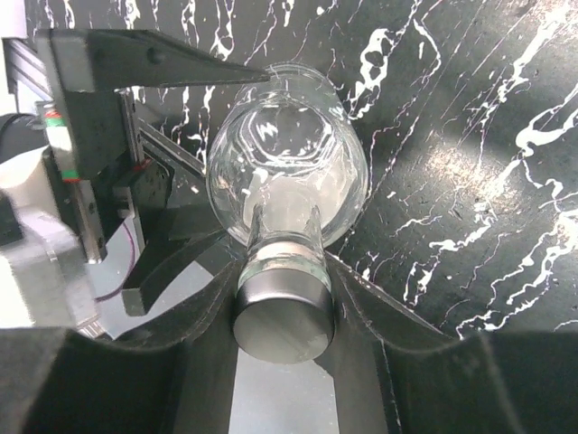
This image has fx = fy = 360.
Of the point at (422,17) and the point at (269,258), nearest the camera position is the point at (269,258).
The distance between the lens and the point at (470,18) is 9.3in.
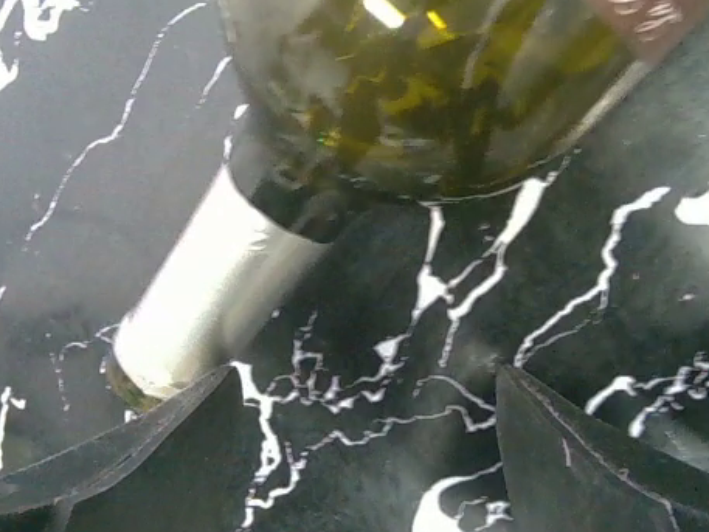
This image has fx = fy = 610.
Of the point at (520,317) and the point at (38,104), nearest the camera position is the point at (520,317).
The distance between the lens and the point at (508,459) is 5.2in.
